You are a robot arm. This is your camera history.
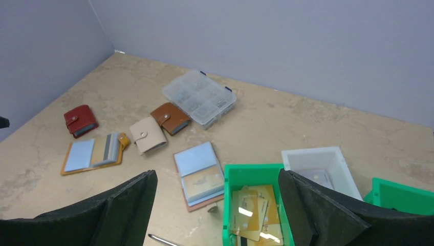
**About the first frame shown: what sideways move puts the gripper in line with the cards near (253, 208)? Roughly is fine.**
The side offset from the fingertips to the cards near (253, 208) works out to 0.07 m right.

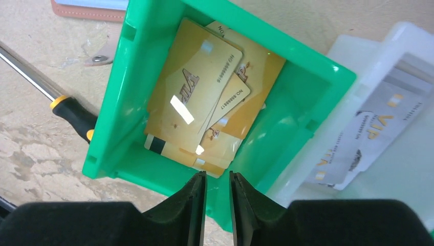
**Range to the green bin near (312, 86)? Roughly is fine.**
Seen from the camera, the green bin near (312, 86) lies at a depth of 0.14 m.

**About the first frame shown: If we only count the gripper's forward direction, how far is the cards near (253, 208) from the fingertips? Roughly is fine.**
In the gripper's forward direction, the gap from the tips to the cards near (253, 208) measures 0.11 m.

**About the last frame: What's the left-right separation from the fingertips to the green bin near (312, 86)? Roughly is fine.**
The side offset from the fingertips to the green bin near (312, 86) works out to 0.06 m right.

